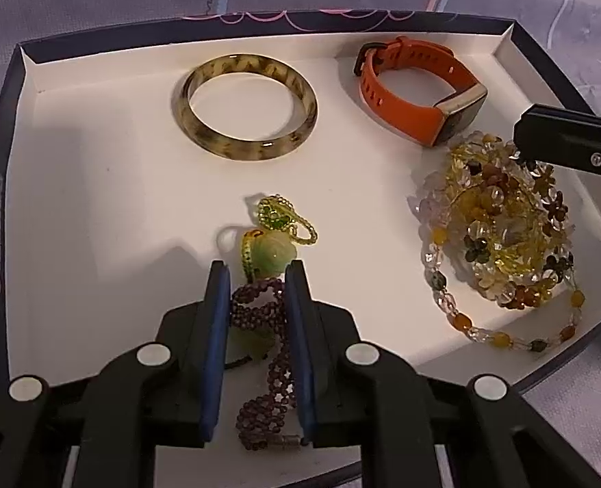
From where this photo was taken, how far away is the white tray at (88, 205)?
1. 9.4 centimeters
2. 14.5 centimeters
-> 2
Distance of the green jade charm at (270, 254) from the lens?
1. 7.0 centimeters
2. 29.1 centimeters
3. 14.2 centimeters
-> 3
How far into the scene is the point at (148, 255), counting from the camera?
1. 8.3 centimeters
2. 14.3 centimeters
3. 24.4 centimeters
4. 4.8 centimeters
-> 2
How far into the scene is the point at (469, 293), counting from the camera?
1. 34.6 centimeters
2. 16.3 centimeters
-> 2
